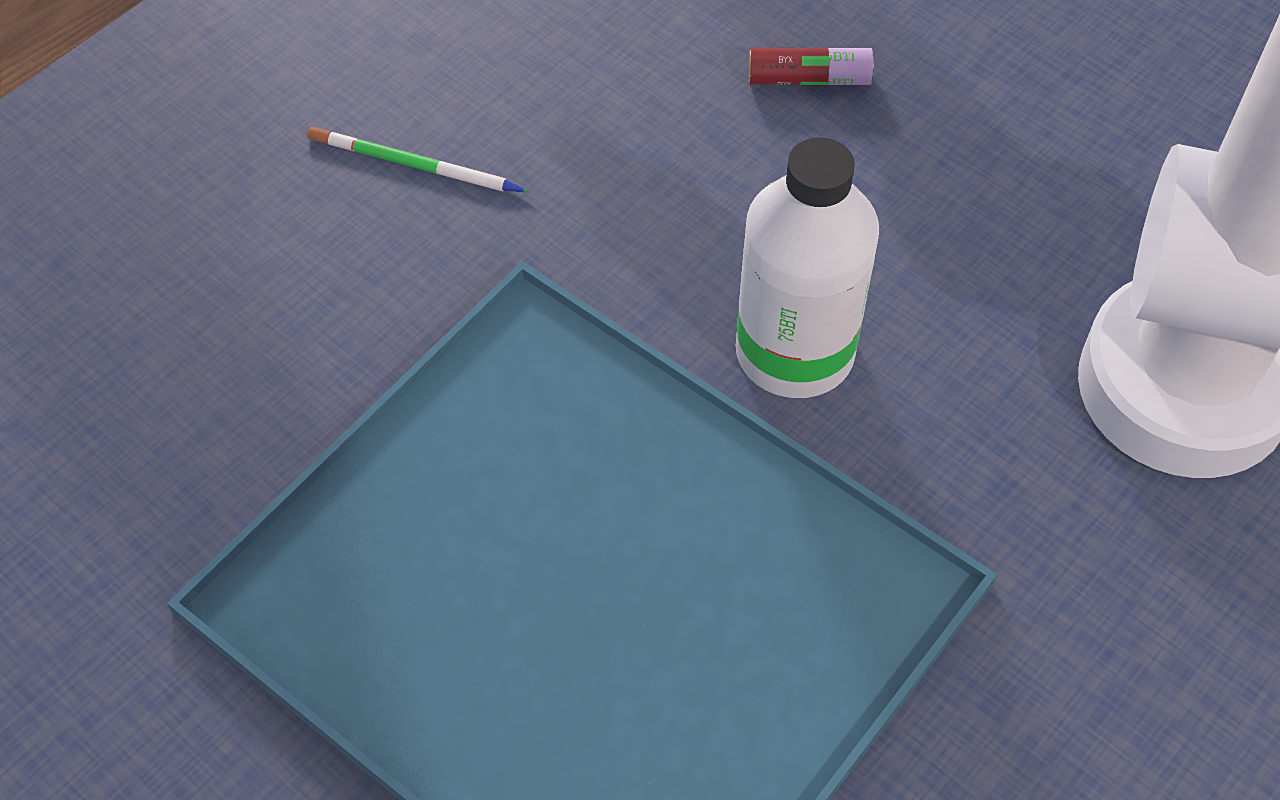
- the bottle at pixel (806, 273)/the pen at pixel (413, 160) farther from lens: pen
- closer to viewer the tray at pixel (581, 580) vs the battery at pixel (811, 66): tray
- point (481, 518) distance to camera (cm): 83.4
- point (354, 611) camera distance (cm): 80.8
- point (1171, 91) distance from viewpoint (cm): 98.7
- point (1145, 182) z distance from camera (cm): 95.1
